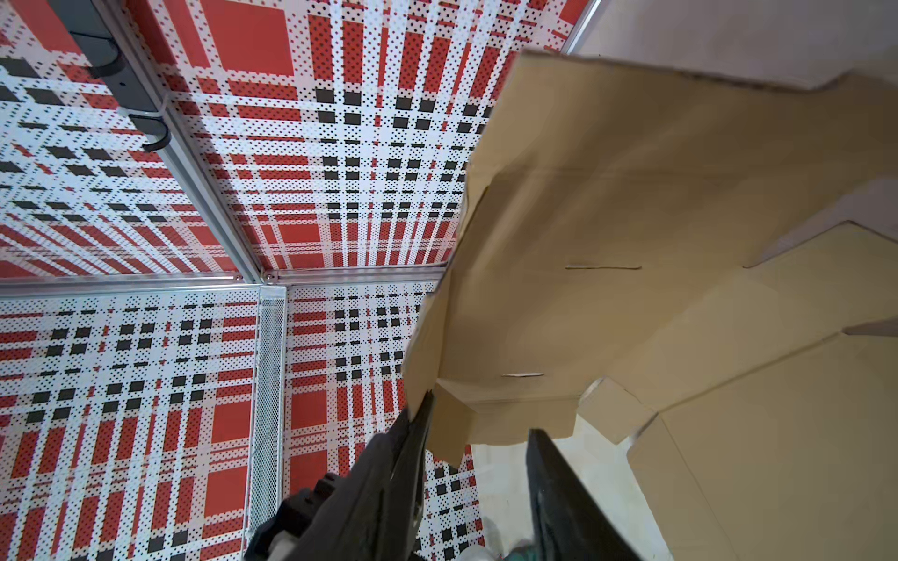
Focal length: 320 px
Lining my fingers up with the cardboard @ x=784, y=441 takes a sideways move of 20 cm to the right.
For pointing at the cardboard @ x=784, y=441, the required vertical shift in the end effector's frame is down.
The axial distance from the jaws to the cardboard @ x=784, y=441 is 6 cm.
